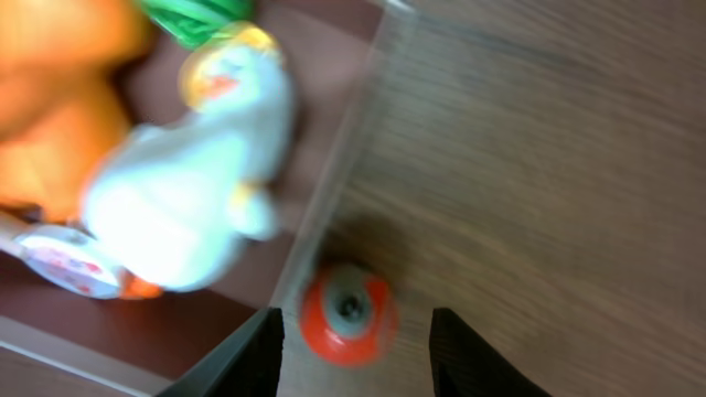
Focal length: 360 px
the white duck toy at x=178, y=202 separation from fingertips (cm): 10.3
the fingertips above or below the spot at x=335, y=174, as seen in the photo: below
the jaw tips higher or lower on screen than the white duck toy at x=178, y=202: lower
